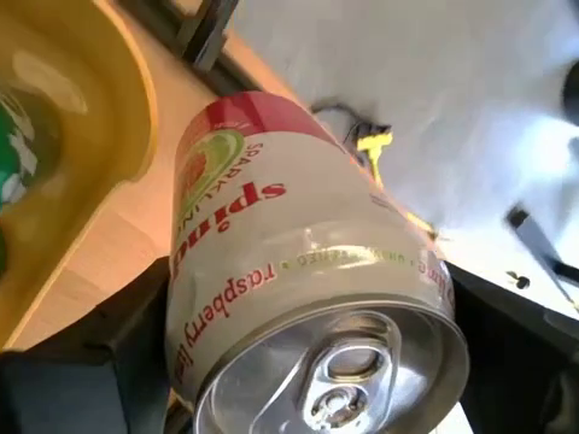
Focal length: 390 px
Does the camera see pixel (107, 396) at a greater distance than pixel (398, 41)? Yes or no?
no
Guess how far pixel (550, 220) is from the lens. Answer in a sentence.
That's 1.81 metres.
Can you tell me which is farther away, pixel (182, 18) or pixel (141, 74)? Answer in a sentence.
Pixel (182, 18) is more distant.
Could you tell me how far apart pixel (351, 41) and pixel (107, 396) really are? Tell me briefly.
Roughly 1.34 metres in a straight line.
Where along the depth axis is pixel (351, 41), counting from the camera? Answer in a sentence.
The depth is 1.24 metres.
